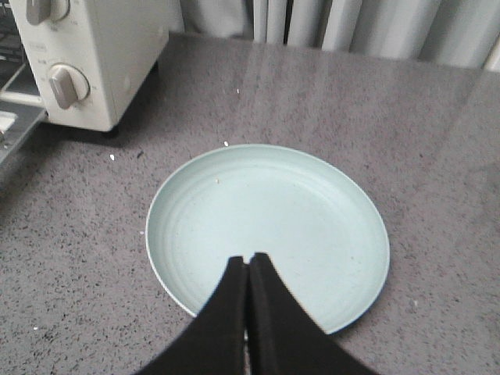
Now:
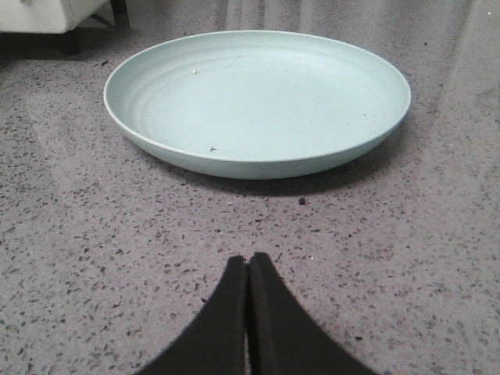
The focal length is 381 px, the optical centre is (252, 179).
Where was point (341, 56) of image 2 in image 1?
[342, 187]
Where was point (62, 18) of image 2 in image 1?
[108, 121]
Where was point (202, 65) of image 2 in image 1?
[224, 174]
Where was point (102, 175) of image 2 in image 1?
[141, 310]
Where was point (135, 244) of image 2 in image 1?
out of view
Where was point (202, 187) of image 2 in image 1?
hidden
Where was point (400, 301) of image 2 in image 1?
out of view
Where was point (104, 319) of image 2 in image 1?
out of view
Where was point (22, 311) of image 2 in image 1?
out of view
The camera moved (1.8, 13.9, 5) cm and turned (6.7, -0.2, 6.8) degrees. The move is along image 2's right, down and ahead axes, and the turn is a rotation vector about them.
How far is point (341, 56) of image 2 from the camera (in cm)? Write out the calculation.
Same point in image 1: (342, 187)
Lens distortion: small
Corrected for the turn = (342, 187) rotated by (-6.7, 0.2, -6.8) degrees = (347, 221)
Shift in y = 221 − 56 = 165 px
Pixels from centre = 221 − 179 = 42 px
Depth = (focal length × move down − pixels from centre × move ahead) ÷ shift = (381 × 13.9 − 42 × 5) ÷ 165 = (5295.9 − 210) ÷ 165 = 5085.9 ÷ 165 = 30.8 cm
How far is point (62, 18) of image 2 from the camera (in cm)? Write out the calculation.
Same point in image 1: (108, 121)
Lens distortion: small
Corrected for the turn = (108, 121) rotated by (-6.7, 0.2, -6.8) degrees = (108, 183)
Shift in y = 183 − 18 = 165 px
Pixels from centre = 183 − 179 = 4 px
Depth = (focal length × move down − pixels from centre × move ahead) ÷ shift = (381 × 13.9 − 4 × 5) ÷ 165 = (5295.9 − 20) ÷ 165 = 5275.9 ÷ 165 = 32.0 cm
